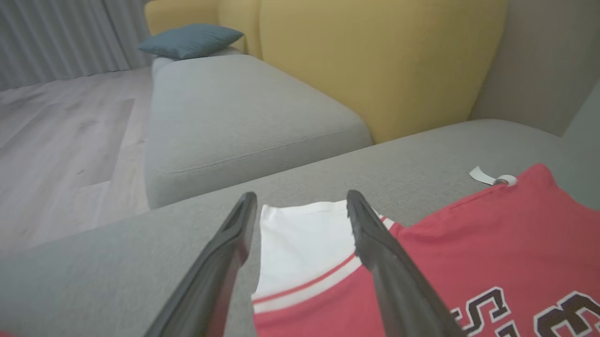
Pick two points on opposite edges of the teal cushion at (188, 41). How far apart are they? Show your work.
Physical span ~ 64.9 cm
Edge pixels: (138, 48), (243, 34)
Apparent span = sqrt((243 - 138)**2 + (48 - 34)**2) = 106 px
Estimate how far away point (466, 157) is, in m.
0.38
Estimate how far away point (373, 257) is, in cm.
7.5
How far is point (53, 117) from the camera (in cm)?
156.2
